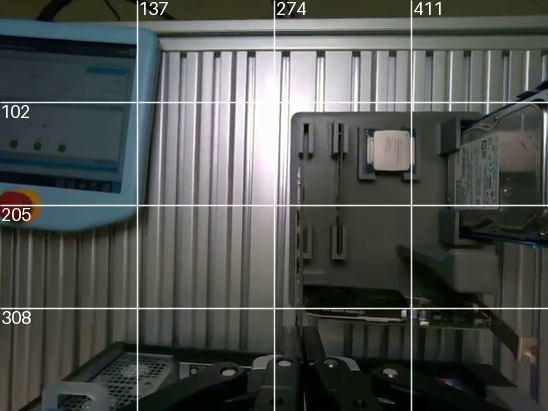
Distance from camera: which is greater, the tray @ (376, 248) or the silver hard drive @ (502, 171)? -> The tray.
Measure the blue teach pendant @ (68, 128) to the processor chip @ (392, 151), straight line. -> About 35.1 cm.
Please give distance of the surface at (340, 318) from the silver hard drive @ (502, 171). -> About 17.8 cm.
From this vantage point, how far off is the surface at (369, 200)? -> About 36.8 cm.
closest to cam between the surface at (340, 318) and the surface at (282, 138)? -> The surface at (340, 318).
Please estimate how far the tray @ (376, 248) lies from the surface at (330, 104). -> About 16.9 cm.
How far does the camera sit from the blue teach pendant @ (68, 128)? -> About 36.7 cm.
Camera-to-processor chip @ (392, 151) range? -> About 35.3 cm.
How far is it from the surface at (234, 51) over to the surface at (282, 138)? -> About 11.7 cm.
